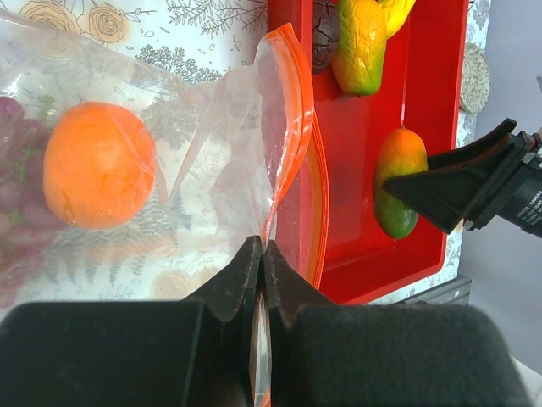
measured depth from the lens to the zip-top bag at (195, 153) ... 0.31 metres.
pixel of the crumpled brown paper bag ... No crumpled brown paper bag visible.
